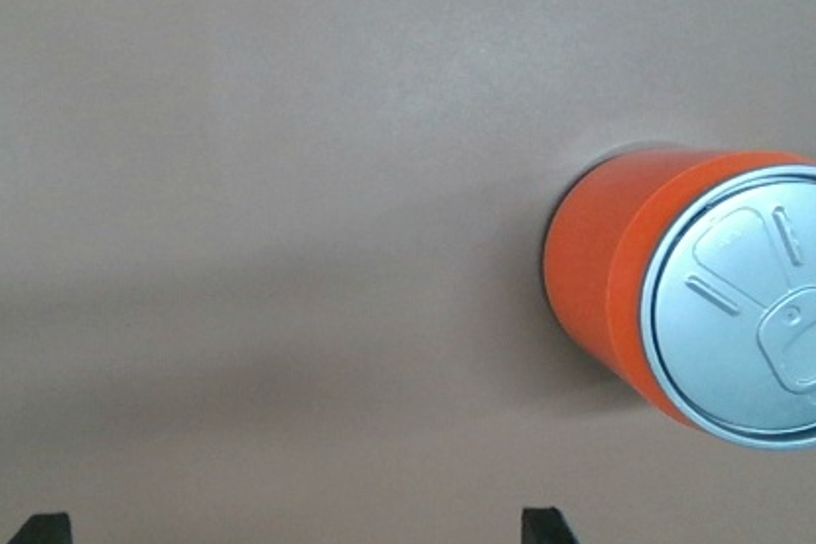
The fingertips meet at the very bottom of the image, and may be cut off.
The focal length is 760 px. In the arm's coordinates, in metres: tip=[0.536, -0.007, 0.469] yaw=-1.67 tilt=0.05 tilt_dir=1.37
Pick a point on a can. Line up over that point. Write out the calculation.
Can: at (748, 285)
Going straight down, the gripper lands at: (356, 253)
Error right in the image ≈ 0.228 m
Error up in the image ≈ 0.005 m (measured parallel to the ground, though from here the point appears below the landing spot)
Image right, in the arm's axes = (cos(yaw), sin(yaw)) = (cos(-1.67), sin(-1.67)) = (-0.099, -0.995)
Image up, in the arm's axes = (-sin(yaw), cos(yaw)) = (0.995, -0.099)
Move = error right · image right + error up · image up = 0.228 · (-0.099, -0.995) + 0.005 · (0.995, -0.099) = (-0.018, -0.227) m
Goal = tip + move = (0.536, -0.007) + (-0.018, -0.227) = (0.518, -0.234) m
Length of the move = √((-0.018)² + (-0.227)²) = 0.228 m
Already lined up (within 0.02 m)? 0.228 ≥ 0.02, so no
